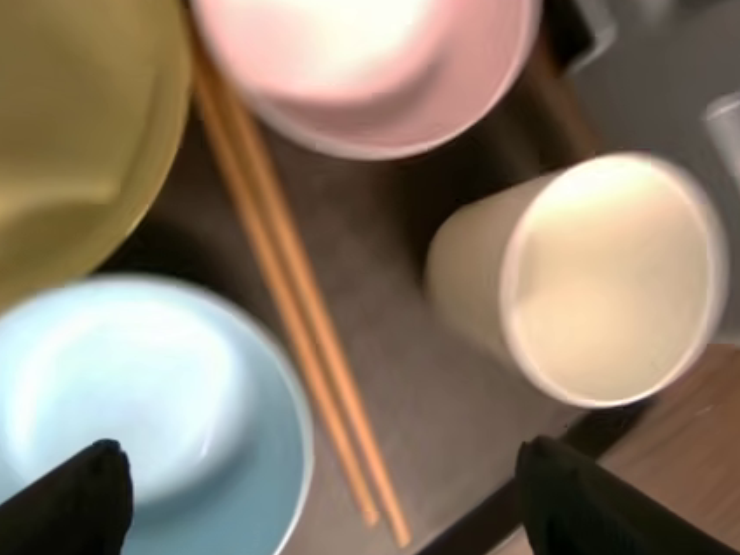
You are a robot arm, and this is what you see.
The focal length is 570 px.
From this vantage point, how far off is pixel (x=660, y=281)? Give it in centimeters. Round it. Looks like 20 centimeters.
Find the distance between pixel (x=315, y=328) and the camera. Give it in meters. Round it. Its depth is about 0.23 meters.
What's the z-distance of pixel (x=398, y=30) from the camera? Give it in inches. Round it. Depth: 9 inches.
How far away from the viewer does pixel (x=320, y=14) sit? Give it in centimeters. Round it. About 22 centimeters.
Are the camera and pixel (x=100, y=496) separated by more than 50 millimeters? Yes.
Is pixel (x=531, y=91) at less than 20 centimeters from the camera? No.
